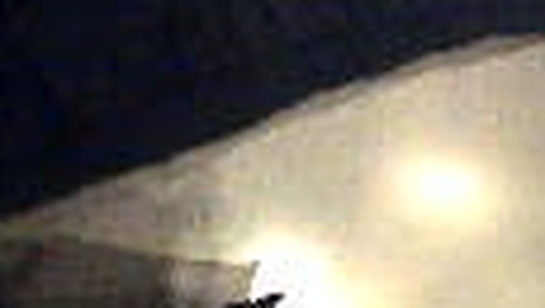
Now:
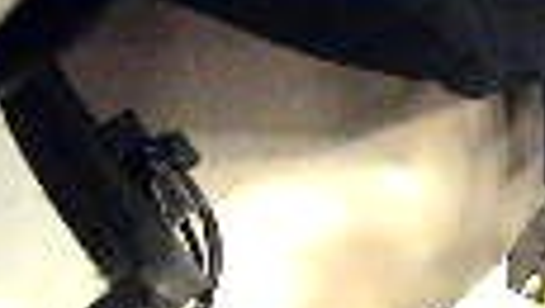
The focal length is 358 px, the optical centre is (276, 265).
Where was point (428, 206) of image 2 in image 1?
out of view
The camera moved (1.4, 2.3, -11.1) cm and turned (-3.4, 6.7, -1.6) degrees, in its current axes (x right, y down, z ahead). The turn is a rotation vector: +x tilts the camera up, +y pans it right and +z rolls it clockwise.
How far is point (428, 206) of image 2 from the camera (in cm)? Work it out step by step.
Match in image 1: out of view, so can't triangulate
Estimated depth ≈ 23.5 cm
